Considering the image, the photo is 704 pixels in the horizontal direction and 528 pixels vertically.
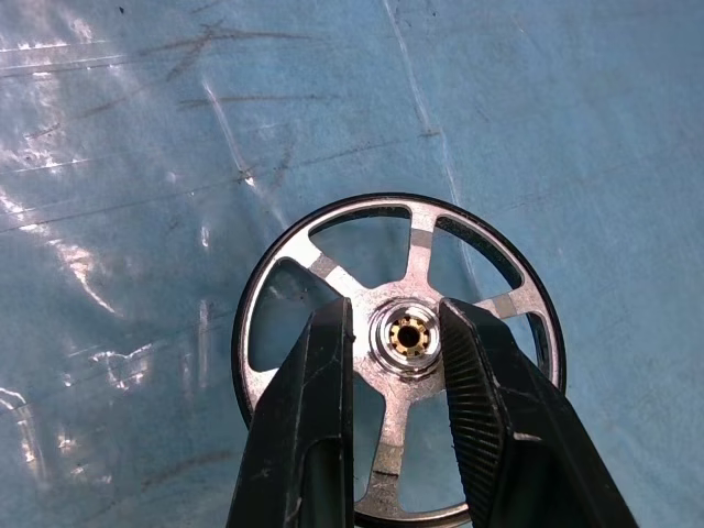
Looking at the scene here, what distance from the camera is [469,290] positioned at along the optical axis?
0.482 ft

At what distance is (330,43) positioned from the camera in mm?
148

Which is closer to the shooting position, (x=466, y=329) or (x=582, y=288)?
(x=466, y=329)

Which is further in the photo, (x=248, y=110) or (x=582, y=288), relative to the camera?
(x=582, y=288)

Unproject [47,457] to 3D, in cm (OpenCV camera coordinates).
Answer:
(-6.6, 4.3, 9.7)

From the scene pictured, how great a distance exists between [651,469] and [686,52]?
0.744 ft

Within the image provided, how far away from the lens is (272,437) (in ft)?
0.204

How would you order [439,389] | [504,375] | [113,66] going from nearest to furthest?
[504,375], [439,389], [113,66]

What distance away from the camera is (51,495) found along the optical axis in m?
0.096

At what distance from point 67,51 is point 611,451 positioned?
215 mm

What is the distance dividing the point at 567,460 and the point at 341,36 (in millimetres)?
144

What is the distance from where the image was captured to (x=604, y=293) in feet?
0.568

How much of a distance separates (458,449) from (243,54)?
0.125m

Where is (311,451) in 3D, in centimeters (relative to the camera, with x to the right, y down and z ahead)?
(-0.4, 2.5, 6.0)

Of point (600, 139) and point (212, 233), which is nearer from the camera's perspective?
point (212, 233)

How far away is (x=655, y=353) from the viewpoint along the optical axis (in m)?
0.177

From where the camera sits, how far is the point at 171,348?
0.110 meters

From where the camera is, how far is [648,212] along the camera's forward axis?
0.644 ft

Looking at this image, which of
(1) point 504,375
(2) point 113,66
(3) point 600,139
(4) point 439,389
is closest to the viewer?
(1) point 504,375

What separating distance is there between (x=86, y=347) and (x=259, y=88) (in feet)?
0.288

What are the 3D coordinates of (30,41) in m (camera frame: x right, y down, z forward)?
(-0.081, -0.059, 0.112)

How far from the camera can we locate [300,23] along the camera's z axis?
145mm

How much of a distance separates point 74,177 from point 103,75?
0.031 metres
